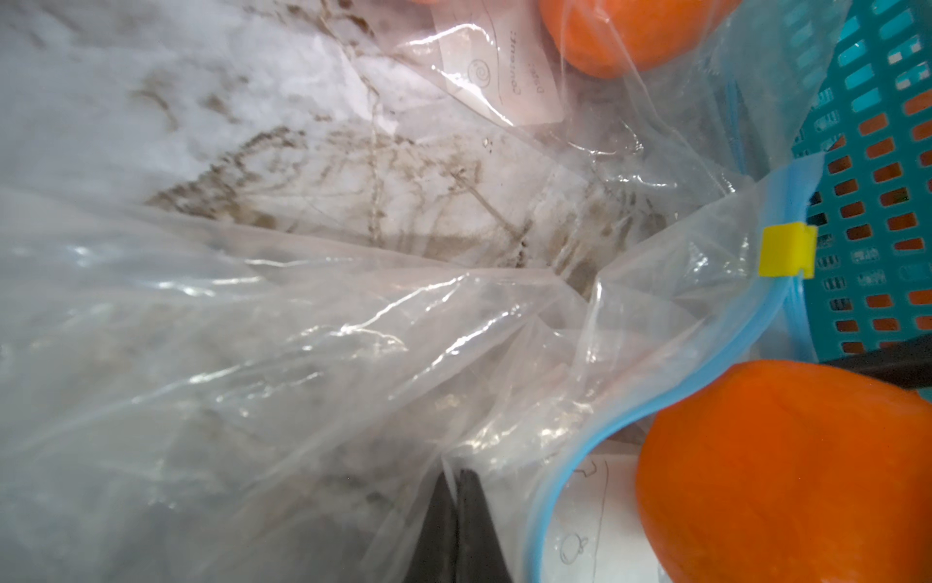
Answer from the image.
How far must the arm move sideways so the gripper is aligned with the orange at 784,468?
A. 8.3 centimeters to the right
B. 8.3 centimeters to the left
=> A
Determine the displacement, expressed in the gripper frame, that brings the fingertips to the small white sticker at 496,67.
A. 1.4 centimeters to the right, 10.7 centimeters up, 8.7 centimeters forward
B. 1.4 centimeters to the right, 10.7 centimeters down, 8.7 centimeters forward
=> A
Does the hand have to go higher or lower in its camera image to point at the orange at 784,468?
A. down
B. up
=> B
